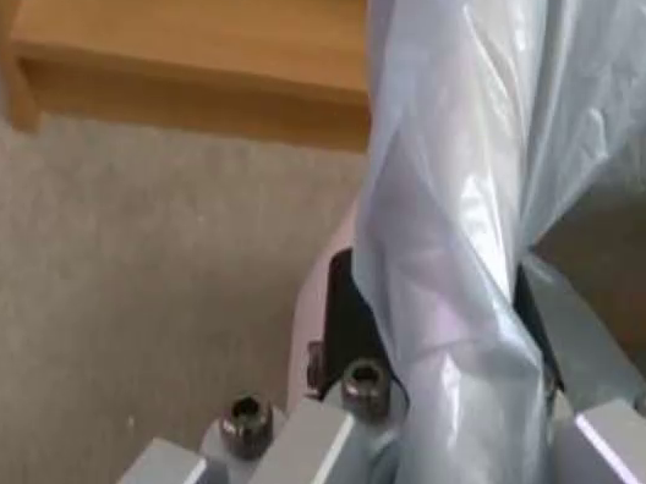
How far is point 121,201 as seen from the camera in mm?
434

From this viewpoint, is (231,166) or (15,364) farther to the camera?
(231,166)

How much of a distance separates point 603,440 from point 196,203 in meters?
0.388

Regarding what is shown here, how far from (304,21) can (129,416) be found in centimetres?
23.8

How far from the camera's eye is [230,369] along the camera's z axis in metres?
0.398

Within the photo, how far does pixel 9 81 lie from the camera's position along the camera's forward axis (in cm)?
41.5

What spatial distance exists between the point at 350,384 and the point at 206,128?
379 millimetres

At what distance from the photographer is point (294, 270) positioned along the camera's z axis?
435 mm

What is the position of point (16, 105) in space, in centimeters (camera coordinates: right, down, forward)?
(-21.4, -7.2, 42.9)

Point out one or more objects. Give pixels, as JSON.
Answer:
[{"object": "bag", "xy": [455, 273]}]

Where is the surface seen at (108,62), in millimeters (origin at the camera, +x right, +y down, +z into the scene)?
(-142, -90, 405)

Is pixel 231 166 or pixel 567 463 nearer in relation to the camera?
pixel 567 463

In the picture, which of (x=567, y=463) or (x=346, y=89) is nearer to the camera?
(x=567, y=463)

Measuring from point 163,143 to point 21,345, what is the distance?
14.5 centimetres

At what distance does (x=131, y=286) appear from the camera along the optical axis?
410 mm

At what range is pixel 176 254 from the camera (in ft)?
1.392

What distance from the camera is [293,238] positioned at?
17.49 inches

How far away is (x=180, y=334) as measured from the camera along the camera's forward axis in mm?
402
